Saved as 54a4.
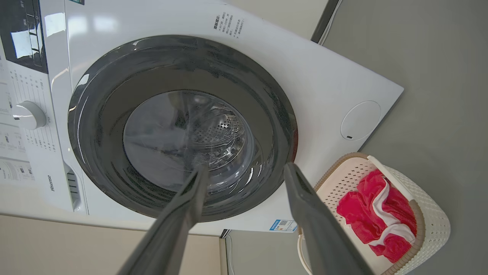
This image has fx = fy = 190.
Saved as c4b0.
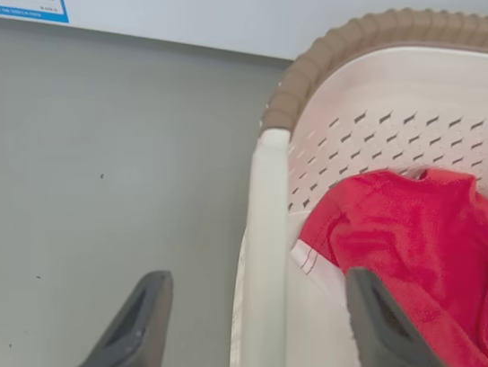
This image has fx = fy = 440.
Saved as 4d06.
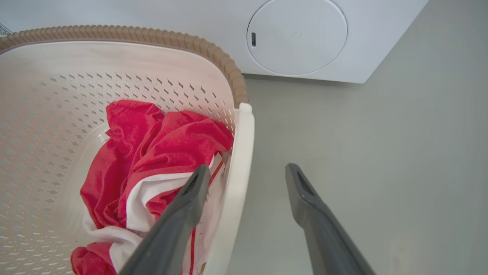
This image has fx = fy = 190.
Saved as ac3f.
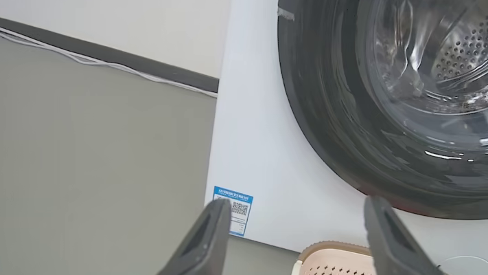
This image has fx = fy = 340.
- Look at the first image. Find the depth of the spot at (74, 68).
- 0.368m
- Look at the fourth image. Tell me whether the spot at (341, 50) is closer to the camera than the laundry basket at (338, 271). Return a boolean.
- True
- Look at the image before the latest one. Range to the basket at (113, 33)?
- 0.169m
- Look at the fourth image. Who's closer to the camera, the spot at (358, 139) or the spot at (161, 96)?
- The spot at (358, 139)
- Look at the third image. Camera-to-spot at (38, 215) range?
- 0.214m
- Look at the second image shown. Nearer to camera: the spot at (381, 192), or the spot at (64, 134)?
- The spot at (381, 192)
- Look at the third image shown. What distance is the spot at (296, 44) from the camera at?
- 0.262m
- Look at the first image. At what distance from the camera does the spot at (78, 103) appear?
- 0.362m
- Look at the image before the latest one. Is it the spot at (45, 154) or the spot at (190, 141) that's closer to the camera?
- The spot at (190, 141)
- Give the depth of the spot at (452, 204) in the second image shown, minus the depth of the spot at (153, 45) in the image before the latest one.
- 0.083m
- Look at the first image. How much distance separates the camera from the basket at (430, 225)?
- 0.280m
